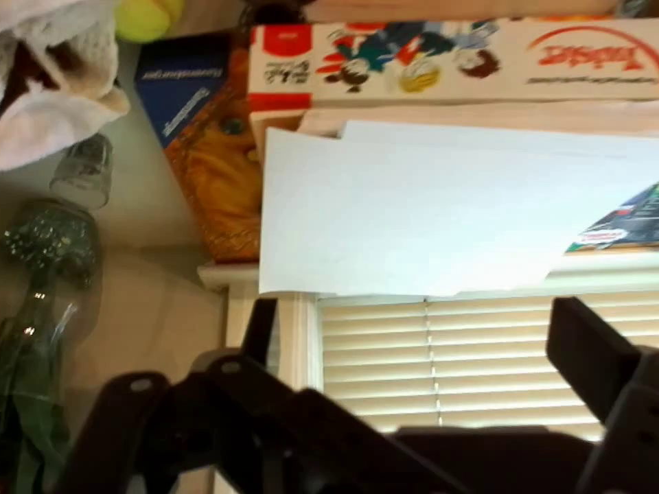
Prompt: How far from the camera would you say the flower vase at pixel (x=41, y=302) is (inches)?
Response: 21.2

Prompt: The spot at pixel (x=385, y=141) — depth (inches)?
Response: 11.2

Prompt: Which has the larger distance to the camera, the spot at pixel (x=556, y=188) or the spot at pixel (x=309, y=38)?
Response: spot at pixel (x=556, y=188)

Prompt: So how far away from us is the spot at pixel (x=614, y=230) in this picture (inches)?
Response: 22.0

